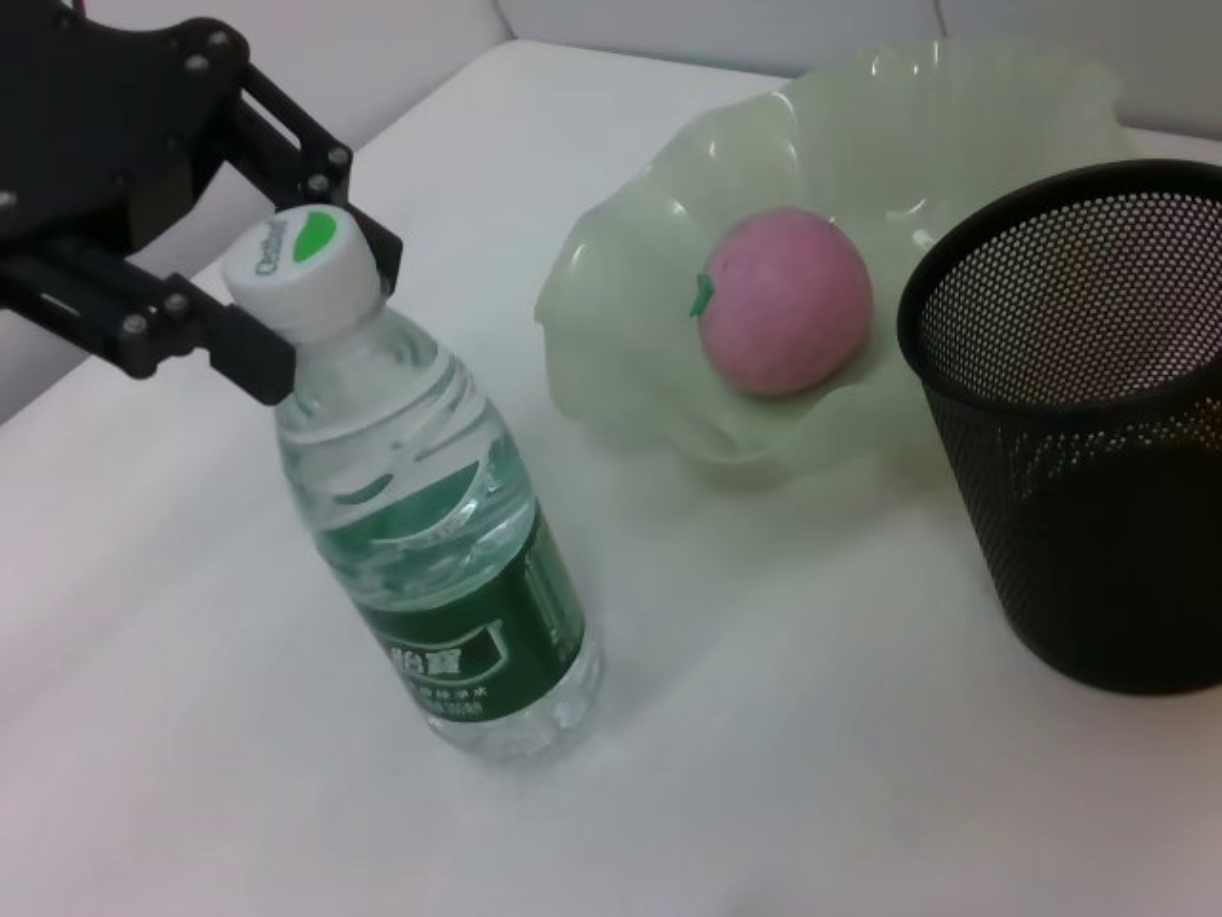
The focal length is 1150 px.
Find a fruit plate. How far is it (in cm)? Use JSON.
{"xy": [955, 134], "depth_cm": 44.1}
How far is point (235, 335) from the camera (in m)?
0.266
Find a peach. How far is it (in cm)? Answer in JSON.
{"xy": [785, 302], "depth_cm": 38.9}
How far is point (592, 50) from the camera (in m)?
0.742
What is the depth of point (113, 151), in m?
0.268
